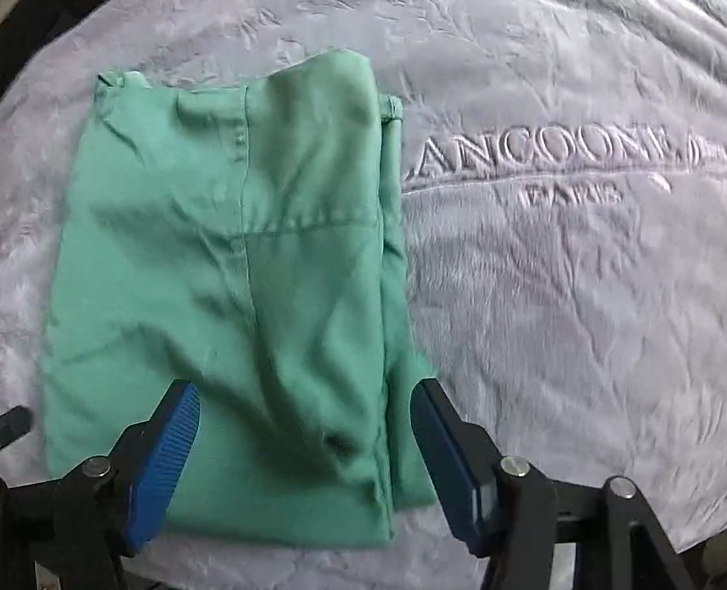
What's the distance to pixel (401, 253) from the camera position?
A: 18.8 cm
B: 36.9 cm
Answer:
A
Identify whichever of pixel (321, 293) and pixel (257, 61) lies farther from the camera.
A: pixel (257, 61)
B: pixel (321, 293)
Answer:
A
what is distance between pixel (230, 472) and pixel (441, 140)
A: 13.2 cm
B: 20.6 cm
Answer:
B
Figure out whether pixel (6, 299) or pixel (230, 472) is nearer the camera.
A: pixel (6, 299)
B: pixel (230, 472)
Answer:
B
At what distance from the camera does pixel (203, 528) appear?
A: 15.6 cm
B: 7.6 cm
Answer:
A
How much distance separates the camera from pixel (441, 140)?
A: 10.8 cm
B: 21.5 cm
C: 42.9 cm
Answer:
B
Could you work out the distance between pixel (257, 61) and pixel (321, 293)?
A: 31.4 cm
B: 47.5 cm
C: 20.8 cm
Answer:
C
